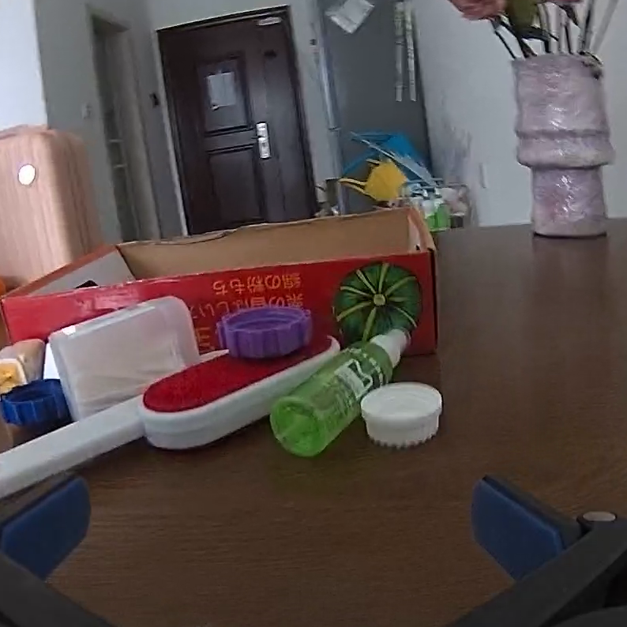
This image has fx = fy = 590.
[request] If a fog effect that thickens with distance were added to this image, which of the purple cap at (x=274, y=331) or the flower vase would look more washed out?
[reply] the flower vase
[request] From the camera's spot, on which side of the flower vase should I tell someone to look for the purple cap at (x=274, y=331), left or right?
[reply] left
[request] To have a horizontal scan of the image reach the flower vase only after the purple cap at (x=274, y=331), should it begin at the right or left edge?
[reply] left
[request] After exchanging the positions of the flower vase and the purple cap at (x=274, y=331), would the camera see the purple cap at (x=274, y=331) as the nearer of the two?
[reply] no
